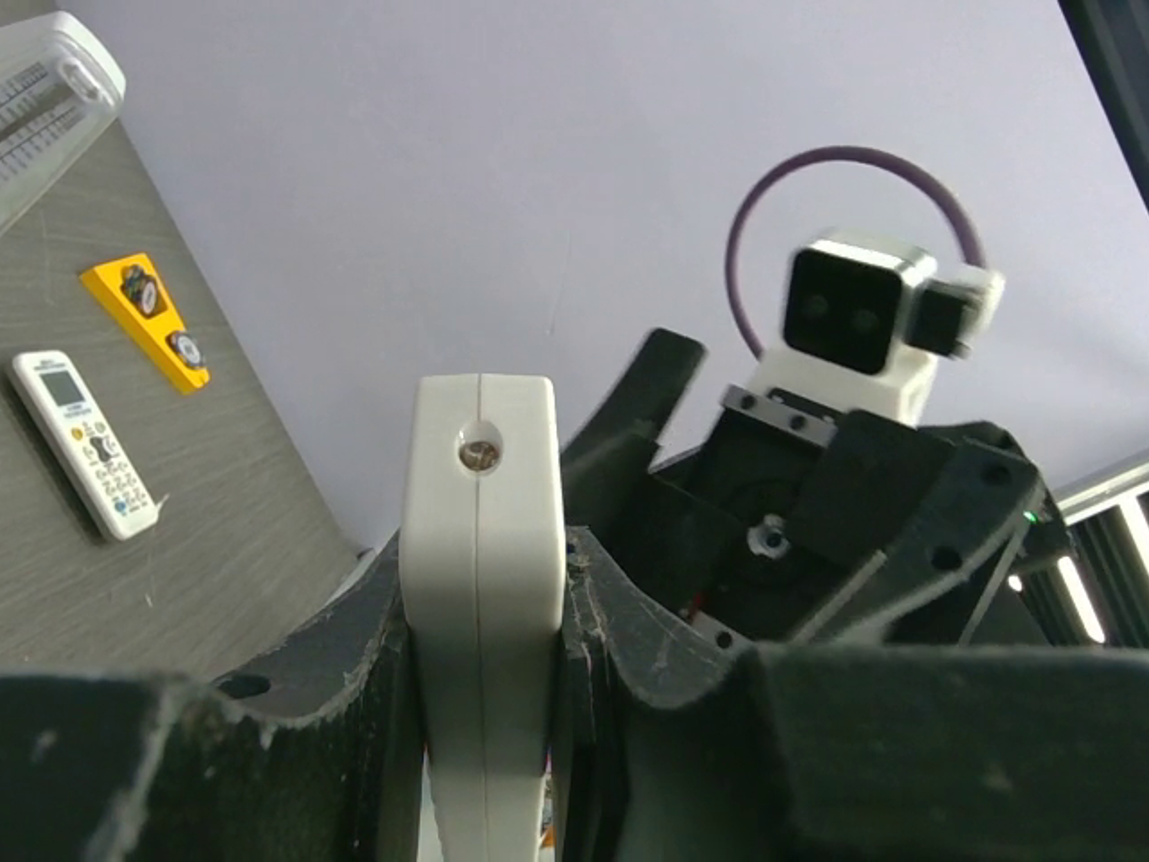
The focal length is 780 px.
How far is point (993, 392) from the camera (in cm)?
83.6
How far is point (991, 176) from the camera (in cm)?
80.2
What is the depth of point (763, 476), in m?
0.28
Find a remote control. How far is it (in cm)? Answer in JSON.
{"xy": [45, 378], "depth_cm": 48.5}
